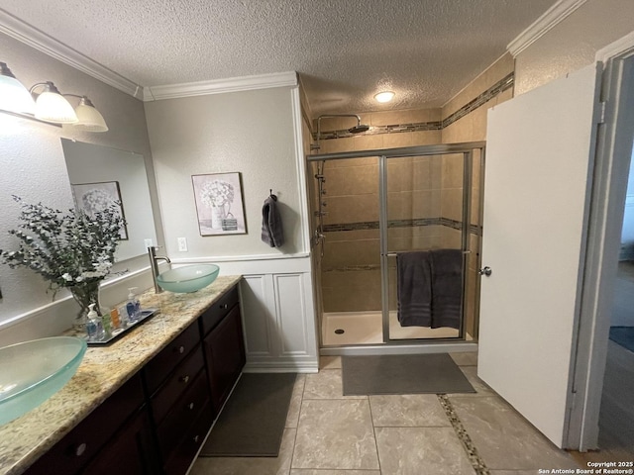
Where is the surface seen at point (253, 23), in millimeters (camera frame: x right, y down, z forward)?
(-325, -1092, 1295)

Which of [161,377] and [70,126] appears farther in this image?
[70,126]

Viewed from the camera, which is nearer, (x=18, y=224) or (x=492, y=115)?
(x=18, y=224)

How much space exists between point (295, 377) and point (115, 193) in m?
1.90

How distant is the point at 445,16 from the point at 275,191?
142 centimetres

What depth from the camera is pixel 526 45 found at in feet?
5.07

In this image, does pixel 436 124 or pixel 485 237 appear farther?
pixel 436 124

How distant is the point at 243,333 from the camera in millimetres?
2137

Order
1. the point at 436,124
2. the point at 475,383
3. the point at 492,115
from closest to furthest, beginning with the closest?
the point at 492,115 < the point at 475,383 < the point at 436,124

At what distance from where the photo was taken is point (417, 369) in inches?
82.7

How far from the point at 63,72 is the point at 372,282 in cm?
301

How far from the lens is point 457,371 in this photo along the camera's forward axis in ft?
6.70

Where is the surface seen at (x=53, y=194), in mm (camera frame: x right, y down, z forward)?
(-1371, -225, 1326)

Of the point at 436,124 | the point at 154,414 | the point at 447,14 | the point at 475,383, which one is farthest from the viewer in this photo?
the point at 436,124

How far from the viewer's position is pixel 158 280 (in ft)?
5.58

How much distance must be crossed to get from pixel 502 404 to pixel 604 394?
0.67 m

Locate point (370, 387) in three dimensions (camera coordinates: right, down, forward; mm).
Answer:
(411, 1141, 1935)

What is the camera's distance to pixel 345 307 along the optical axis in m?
3.12

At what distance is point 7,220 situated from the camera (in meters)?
1.13

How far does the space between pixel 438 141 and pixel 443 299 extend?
1.78m

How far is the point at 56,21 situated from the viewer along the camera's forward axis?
119cm

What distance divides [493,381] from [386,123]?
8.57 ft

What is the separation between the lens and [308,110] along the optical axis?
2422 millimetres
